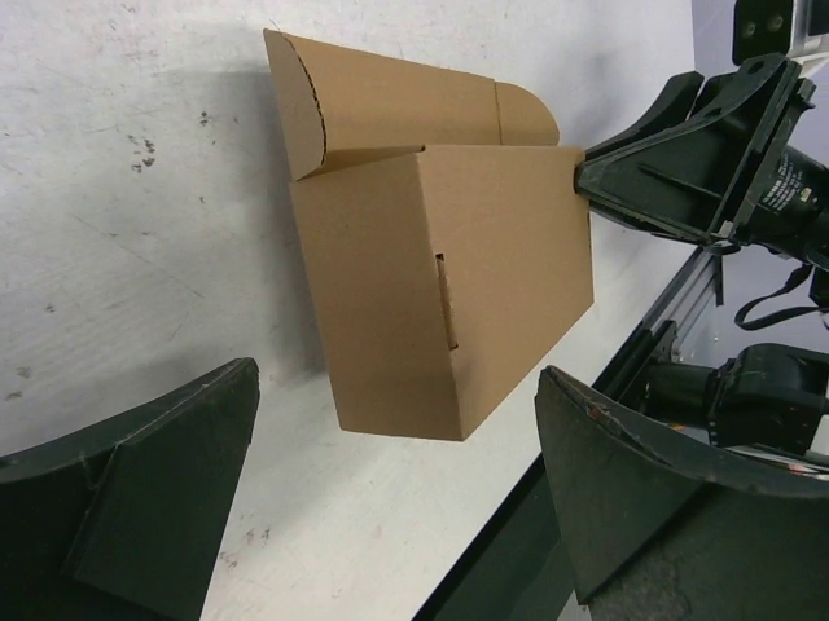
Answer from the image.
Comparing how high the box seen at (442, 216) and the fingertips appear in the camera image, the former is higher.
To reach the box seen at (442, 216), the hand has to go right.
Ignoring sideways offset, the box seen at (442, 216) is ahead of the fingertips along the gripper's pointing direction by 0.04m.
